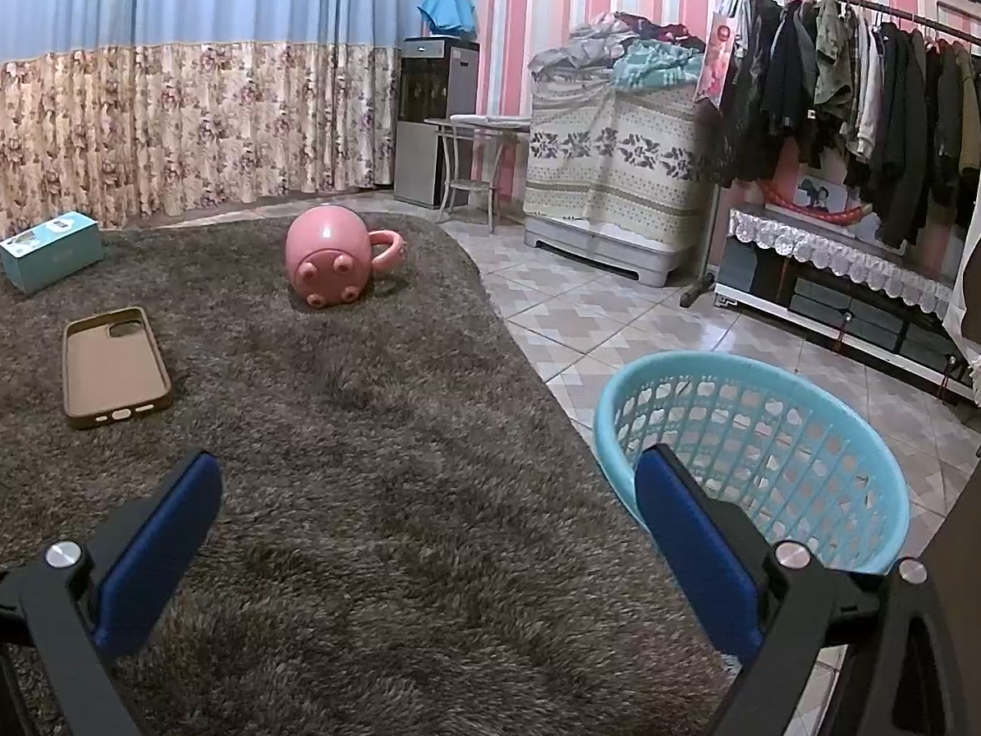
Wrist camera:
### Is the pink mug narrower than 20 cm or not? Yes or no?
yes

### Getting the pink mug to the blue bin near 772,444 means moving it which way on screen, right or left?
right

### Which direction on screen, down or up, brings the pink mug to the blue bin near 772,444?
down

